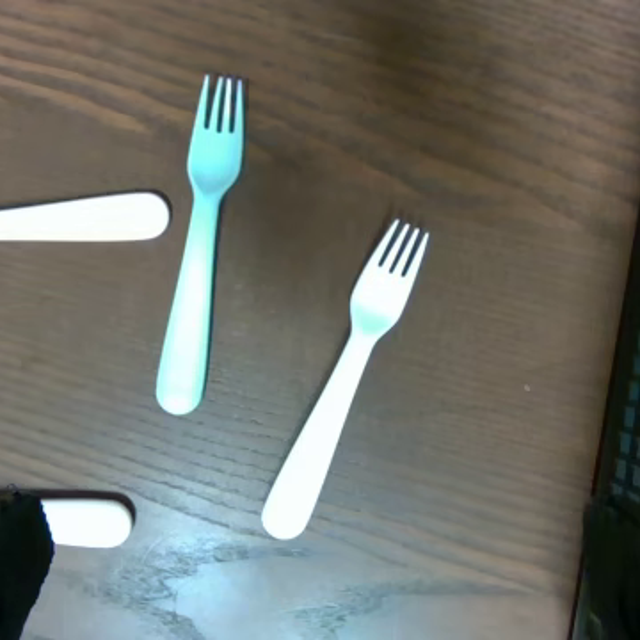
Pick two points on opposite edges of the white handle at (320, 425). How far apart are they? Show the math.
True size ≈ 10.7 cm
Opposite edges: (276, 537), (358, 333)
Apparent size = √((358 - 276)² + (537 - 333)²) = 220 px
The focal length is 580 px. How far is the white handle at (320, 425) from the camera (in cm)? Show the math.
Depth = focal length × true size / apparent size = 580 × 10.7 / 220 = 28.2 cm
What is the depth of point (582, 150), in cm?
29.1
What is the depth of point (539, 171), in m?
0.290
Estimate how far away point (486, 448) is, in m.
0.285
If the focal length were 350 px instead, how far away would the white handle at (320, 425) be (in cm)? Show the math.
Depth = focal length × true size / apparent size = 350 × 10.7 / 220 = 17.0 cm
